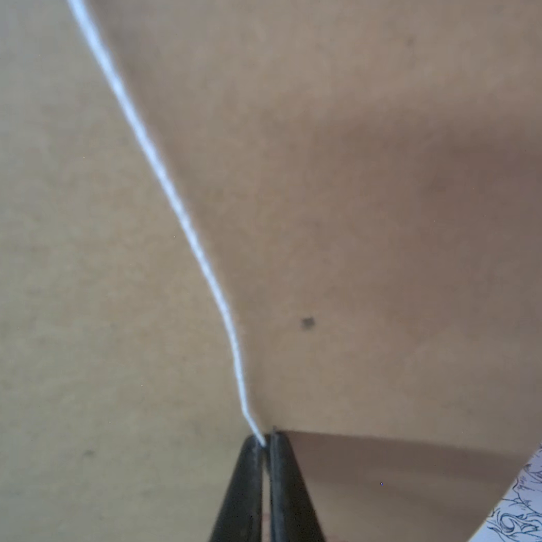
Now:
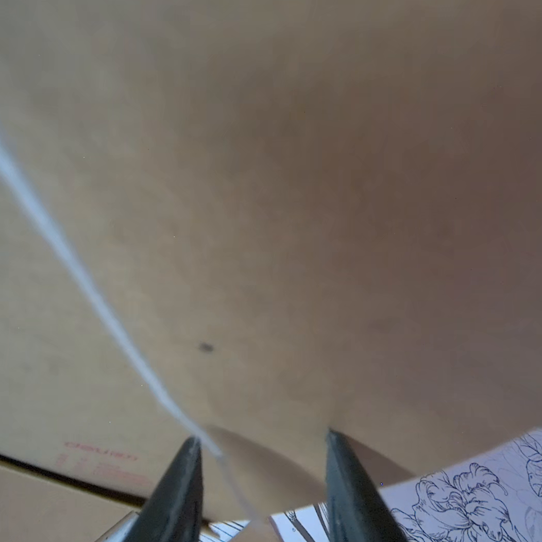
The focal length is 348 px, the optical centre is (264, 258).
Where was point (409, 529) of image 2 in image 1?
[519, 515]
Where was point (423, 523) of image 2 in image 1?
[531, 502]
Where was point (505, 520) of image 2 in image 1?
out of view
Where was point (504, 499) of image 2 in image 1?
out of view
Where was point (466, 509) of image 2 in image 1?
out of view
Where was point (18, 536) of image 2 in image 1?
out of view
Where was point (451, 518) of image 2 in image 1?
out of view
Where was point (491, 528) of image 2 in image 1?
out of view
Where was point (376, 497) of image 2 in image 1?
on the gripper
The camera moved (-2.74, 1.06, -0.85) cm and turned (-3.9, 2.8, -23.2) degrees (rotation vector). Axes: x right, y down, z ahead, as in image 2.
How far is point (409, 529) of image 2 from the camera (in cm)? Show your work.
Same point in image 1: (519, 515)
Lens distortion: small, but non-square pixels can throw off triangulation
Depth ≈ 31.0 cm
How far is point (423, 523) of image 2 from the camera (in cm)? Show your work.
Same point in image 1: (531, 502)
Lens distortion: small, but non-square pixels can throw off triangulation
Depth ≈ 31.4 cm
